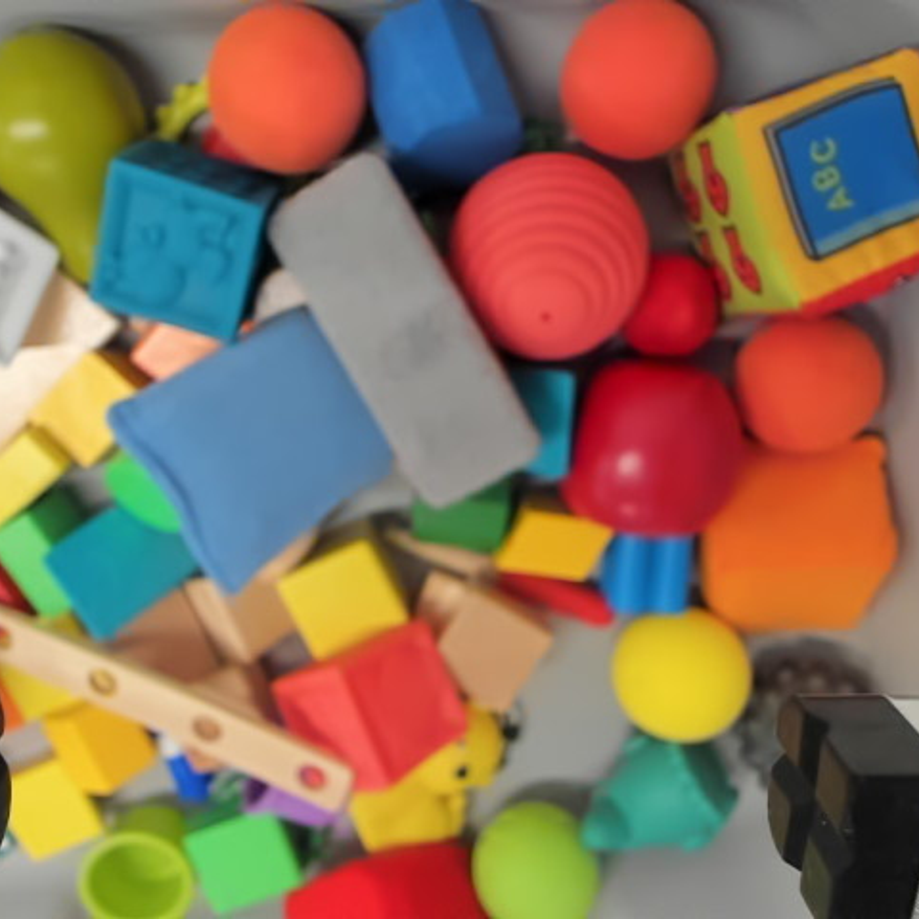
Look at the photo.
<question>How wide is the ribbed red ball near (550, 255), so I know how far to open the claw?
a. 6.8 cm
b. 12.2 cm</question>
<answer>a</answer>
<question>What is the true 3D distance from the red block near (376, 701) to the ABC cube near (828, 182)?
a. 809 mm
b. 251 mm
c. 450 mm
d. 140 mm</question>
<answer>b</answer>
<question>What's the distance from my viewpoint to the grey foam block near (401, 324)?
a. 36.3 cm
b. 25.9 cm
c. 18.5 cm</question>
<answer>a</answer>
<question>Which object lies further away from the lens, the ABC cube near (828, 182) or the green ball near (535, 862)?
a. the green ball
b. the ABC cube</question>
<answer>a</answer>
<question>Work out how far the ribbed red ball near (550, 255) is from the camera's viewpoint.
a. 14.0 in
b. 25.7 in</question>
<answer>a</answer>
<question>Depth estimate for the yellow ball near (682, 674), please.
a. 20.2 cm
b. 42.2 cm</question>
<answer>b</answer>
